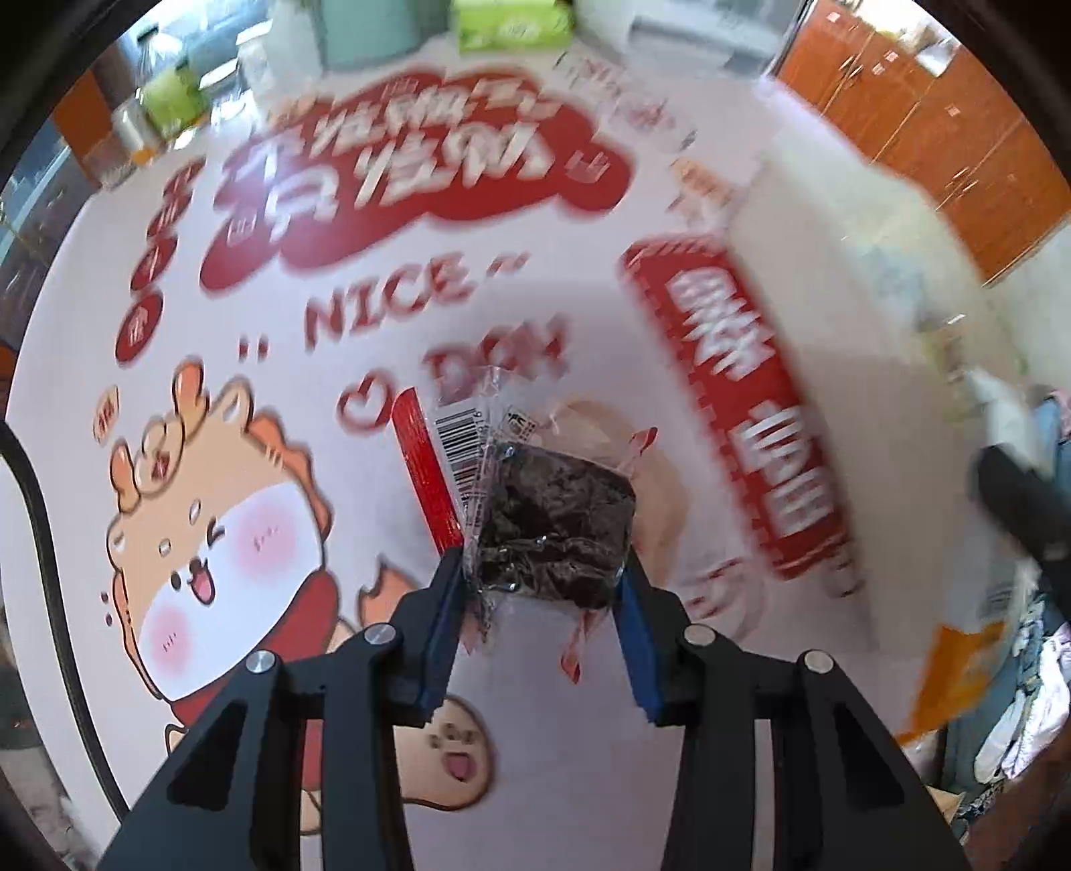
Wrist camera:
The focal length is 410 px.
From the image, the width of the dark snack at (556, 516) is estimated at 1.4 in.
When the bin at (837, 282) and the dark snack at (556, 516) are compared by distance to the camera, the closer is the dark snack.
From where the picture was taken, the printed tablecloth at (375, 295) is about 7.3 in away.
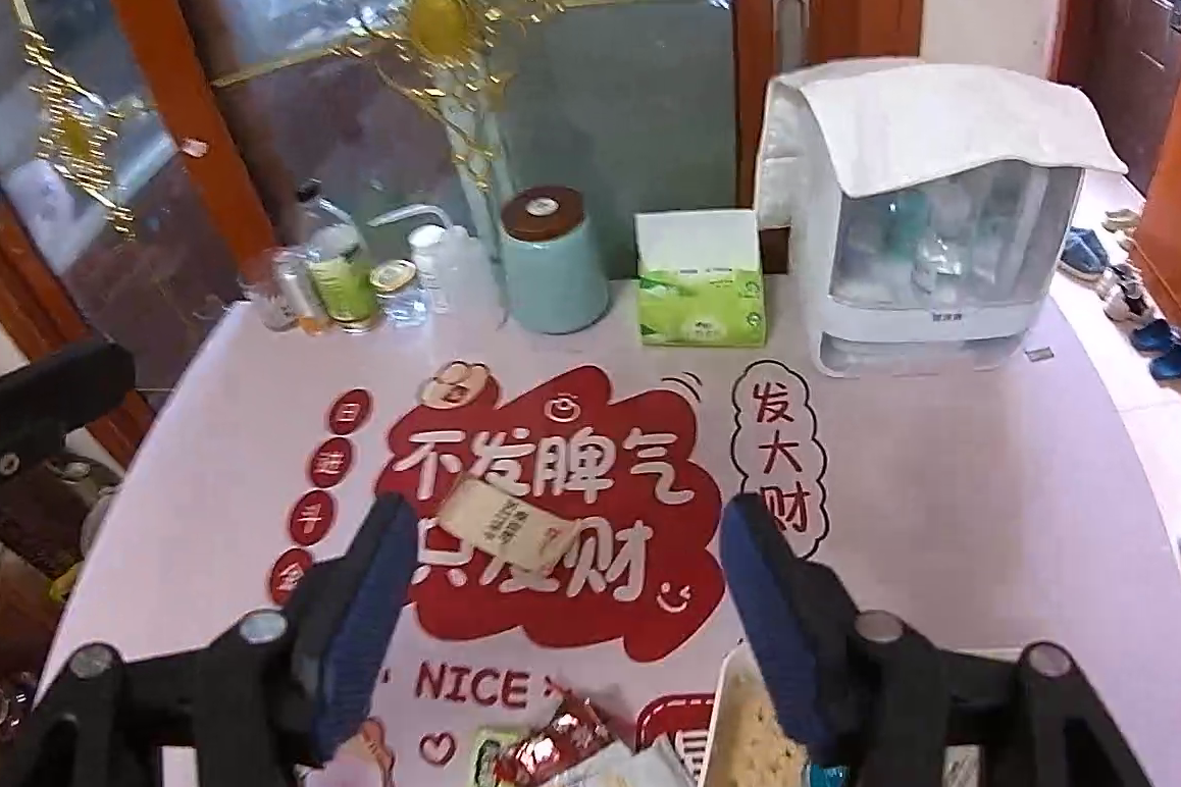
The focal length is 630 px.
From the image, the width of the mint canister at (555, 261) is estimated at 4.1 in.
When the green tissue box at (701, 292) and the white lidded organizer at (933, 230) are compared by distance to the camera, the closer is the white lidded organizer.
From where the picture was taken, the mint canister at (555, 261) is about 24.3 in away.
